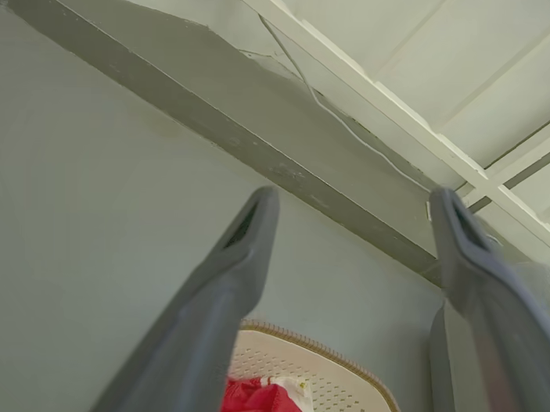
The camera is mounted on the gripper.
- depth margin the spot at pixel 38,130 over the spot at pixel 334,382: 10.5cm
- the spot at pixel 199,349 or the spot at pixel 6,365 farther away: The spot at pixel 6,365
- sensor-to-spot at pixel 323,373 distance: 48.3cm
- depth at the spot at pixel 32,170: 55.5cm
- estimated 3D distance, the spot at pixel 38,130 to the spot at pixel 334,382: 53.9cm
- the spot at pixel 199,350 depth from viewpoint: 7.1cm
